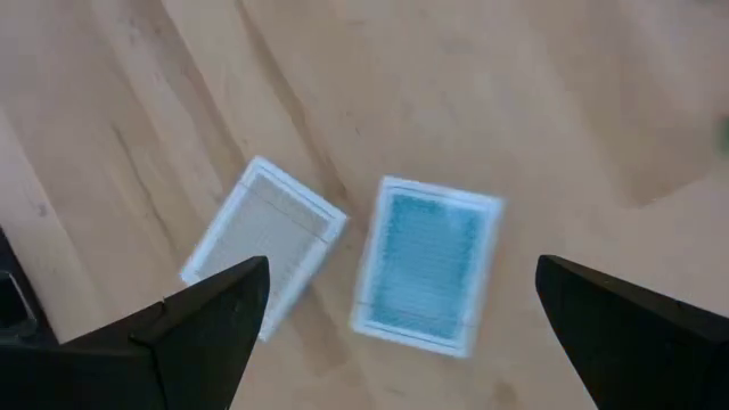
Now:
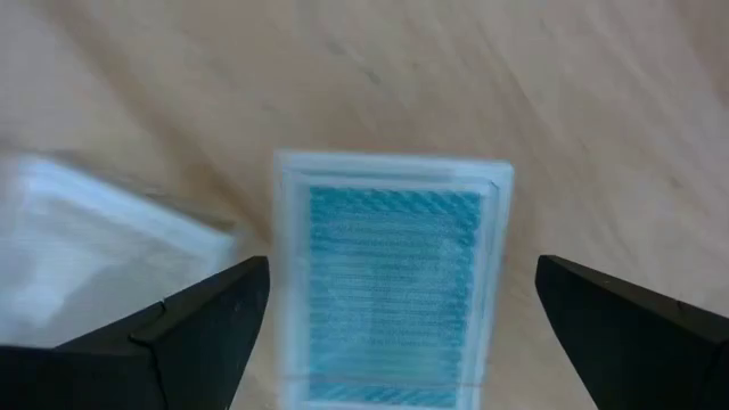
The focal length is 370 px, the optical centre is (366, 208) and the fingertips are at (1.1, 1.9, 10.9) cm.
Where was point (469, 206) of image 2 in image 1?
[478, 217]
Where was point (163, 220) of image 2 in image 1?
[314, 199]
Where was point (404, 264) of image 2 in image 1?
[436, 244]
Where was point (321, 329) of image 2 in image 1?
[384, 276]
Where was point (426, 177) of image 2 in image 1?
[457, 199]
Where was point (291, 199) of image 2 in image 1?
[383, 201]
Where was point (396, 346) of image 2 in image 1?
[425, 294]
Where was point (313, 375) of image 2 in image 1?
[374, 304]
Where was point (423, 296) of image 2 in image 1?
[444, 265]
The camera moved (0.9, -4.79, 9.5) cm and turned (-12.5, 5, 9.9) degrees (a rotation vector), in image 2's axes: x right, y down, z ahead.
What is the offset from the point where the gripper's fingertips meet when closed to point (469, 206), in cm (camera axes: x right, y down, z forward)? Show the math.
Match in image 1: (478, 217)
Lens distortion: small
With the camera's turn undone = (478, 217) rotated by (12.5, -5, -9.9) degrees = (439, 120)
Shift in y = 120 - 206 = -86 px
Pixels from centre = 120 - 208 = -88 px
Depth = (focal length · move down - pixels from centre · move ahead) / shift = (370 · (-4.79) - (-88) · 9.5) / (-86) = (-1772.3 - (-836)) / (-86) = -936.3 / (-86) = 10.9 cm
Right of the camera = (x - centre x) · depth / focal length = (469 - 366) · 10.9 / 370 = 3.0 cm
Down from the camera = (y - centre y) · depth / focal length = (206 - 208) · 10.9 / 370 = -0.1 cm
From the fingertips = (right, down, depth) - fingertips = (3.0, -0.1, 10.9) - (1.1, 1.9, 10.9) = (1.9, -2.0, 0.0) cm
If I closed now, would that point be between the fingertips? maybe
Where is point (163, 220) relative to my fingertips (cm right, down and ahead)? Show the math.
Match in image 1: (314, 199)
Lens distortion: small
With the camera's turn undone = (314, 199) rotated by (12.5, -5, -9.9) degrees = (271, 129)
Shift in x = 271 - 163 = 108 px
Pixels from centre = 271 - 366 = -95 px
Depth = (focal length · move right - pixels from centre · move ahead) / shift = (370 · 0.9 - (-95) · 9.5) / 108 = (333 - (-902.5)) / 108 = 1235.5 / 108 = 11.4 cm
Right of the camera = (x - centre x) · depth / focal length = (163 - 366) · 11.4 / 370 = -6.3 cm
Down from the camera = (y - centre y) · depth / focal length = (220 - 208) · 11.4 / 370 = 0.4 cm
From the fingertips = (right, down, depth) - fingertips = (-6.3, 0.4, 11.4) - (1.1, 1.9, 10.9) = (-7.4, -1.5, 0.5) cm
If I closed now, would that point be between the fingertips? no
